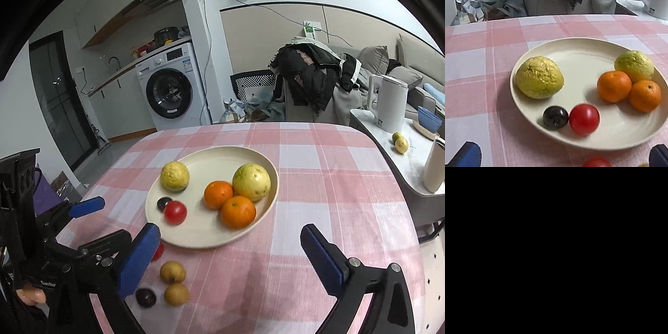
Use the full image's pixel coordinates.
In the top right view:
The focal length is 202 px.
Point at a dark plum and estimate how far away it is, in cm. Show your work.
Position in the image: (555, 118)
Edges: (542, 117), (568, 117)
Apparent span = 568 - 542 = 26 px
Physical span ≈ 3.1 cm
Depth = focal length × physical span / apparent span = 202 × 3.1 / 26 = 24.1 cm
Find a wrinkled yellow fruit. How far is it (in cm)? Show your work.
Position in the image: (539, 77)
Edges: (523, 94), (555, 62)
Apparent span = √((555 - 523)² + (94 - 62)²) = 45 px
Physical span ≈ 5.8 cm
Depth = focal length × physical span / apparent span = 202 × 5.8 / 45 = 26.0 cm
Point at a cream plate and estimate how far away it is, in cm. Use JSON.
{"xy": [590, 46], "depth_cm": 37.4}
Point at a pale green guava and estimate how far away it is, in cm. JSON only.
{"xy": [634, 66], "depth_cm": 28.4}
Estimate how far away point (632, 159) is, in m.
0.220
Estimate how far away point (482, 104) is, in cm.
27.1
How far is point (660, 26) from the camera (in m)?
0.563
